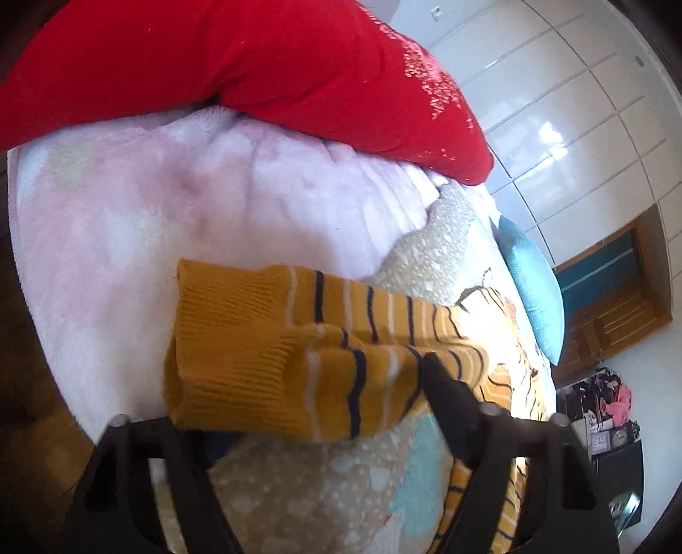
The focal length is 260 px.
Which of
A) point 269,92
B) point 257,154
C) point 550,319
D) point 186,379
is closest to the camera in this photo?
point 186,379

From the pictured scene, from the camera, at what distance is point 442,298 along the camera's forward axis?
0.866 feet

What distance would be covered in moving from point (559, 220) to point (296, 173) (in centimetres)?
228.5

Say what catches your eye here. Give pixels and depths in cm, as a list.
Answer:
- pink blanket (170,204): 10.5 cm

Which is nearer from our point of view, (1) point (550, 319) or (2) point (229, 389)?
(2) point (229, 389)

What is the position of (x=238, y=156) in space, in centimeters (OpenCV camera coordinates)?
(-7.2, -9.3, 16.4)

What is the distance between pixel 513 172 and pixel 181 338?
224.3 centimetres

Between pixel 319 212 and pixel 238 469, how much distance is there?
17.3cm

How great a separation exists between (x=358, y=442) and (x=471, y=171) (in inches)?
23.04

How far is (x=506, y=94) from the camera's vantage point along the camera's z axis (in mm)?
1283

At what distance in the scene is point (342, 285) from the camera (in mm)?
135

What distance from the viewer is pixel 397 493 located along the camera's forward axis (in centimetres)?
11.7

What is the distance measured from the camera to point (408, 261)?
9.55 inches

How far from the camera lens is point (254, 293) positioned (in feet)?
0.331

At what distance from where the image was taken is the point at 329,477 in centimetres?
9.9

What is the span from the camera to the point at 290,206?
7.14 inches

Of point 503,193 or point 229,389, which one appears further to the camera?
point 503,193

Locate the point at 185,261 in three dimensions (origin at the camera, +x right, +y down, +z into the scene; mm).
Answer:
(-59, -9, 89)
